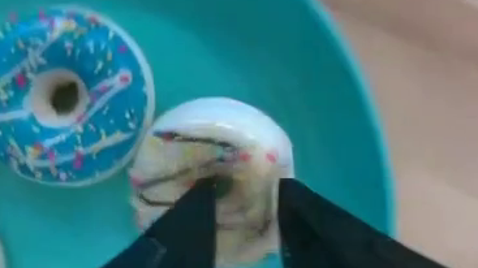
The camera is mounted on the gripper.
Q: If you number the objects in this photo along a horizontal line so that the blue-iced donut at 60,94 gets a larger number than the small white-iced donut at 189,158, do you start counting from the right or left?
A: right
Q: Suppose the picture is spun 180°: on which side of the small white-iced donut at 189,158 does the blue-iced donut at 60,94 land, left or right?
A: right
